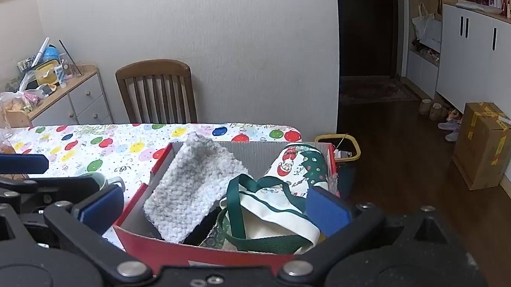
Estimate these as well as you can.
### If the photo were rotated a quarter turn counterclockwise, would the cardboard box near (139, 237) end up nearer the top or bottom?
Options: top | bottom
bottom

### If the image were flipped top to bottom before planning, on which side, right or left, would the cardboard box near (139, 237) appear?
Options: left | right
left

